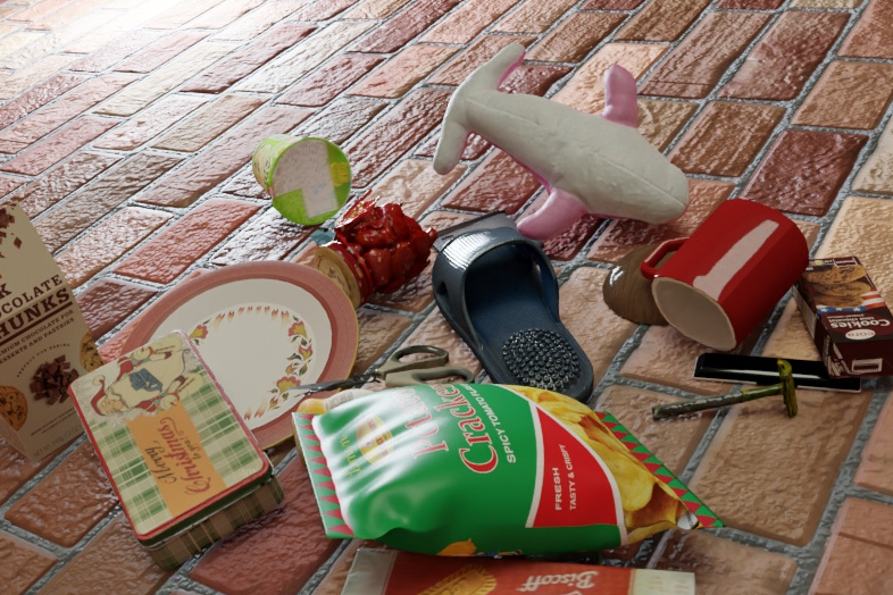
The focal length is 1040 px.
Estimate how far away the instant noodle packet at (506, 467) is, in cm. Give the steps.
Edge pixels: (317, 505), (709, 508)
Real size: about 26.9 cm
Apparent size = sqrt((709 - 317)^2 + (508 - 505)^2) = 392 px
Distance from the camera = focal length * real size / apparent size = 1040 * 26.9 / 392 = 71.4 cm
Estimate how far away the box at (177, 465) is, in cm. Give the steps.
Edge pixels: (128, 353), (222, 537)
Real size: about 16.7 cm
Apparent size = sqrt((222 - 128)^2 + (537 - 353)^2) = 207 px
Distance from the camera = focal length * real size / apparent size = 1040 * 16.7 / 207 = 83.9 cm
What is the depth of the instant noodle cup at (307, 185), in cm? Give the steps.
Edge pixels: (253, 174), (351, 174)
Real size: about 11.2 cm
Apparent size = 351 - 253 = 98 px
Distance from the camera = focal length * real size / apparent size = 1040 * 11.2 / 98 = 118.9 cm
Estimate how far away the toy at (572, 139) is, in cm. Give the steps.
Edge pixels: (432, 168), (678, 168)
Real size: about 24.8 cm
Apparent size = 678 - 432 = 246 px
Distance from the camera = focal length * real size / apparent size = 1040 * 24.8 / 246 = 104.8 cm
